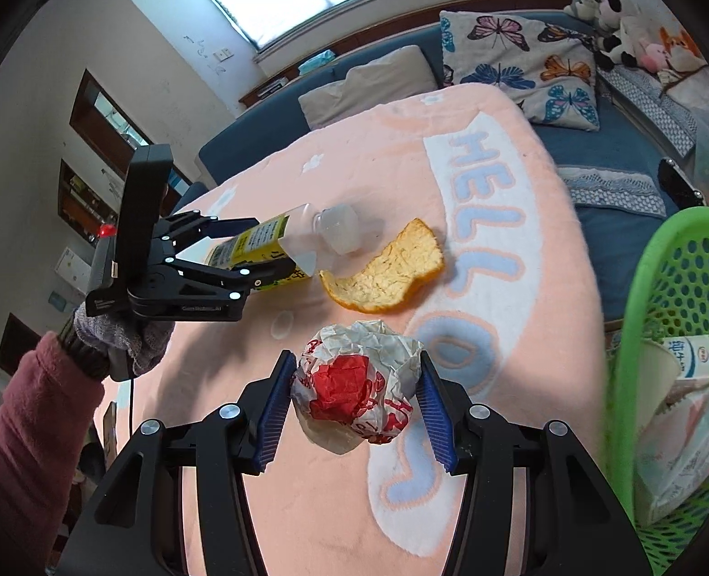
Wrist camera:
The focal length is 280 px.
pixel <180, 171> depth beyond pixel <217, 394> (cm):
151.6
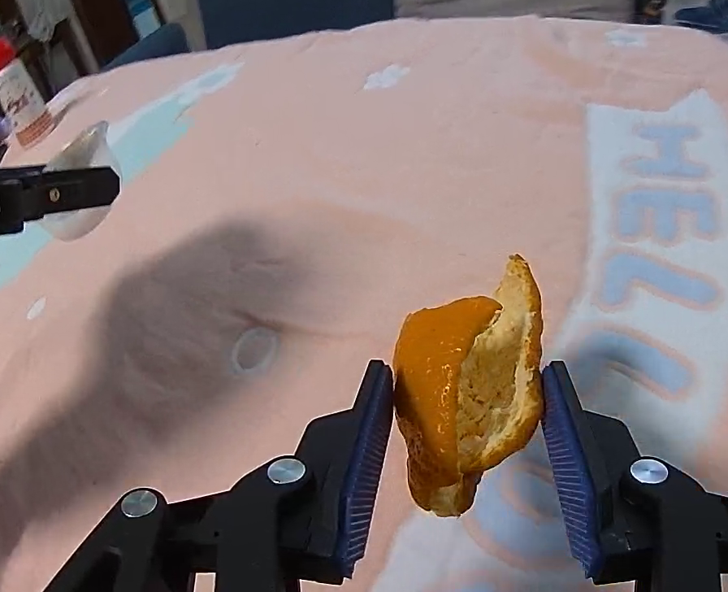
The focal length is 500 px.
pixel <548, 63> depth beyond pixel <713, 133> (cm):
10.6
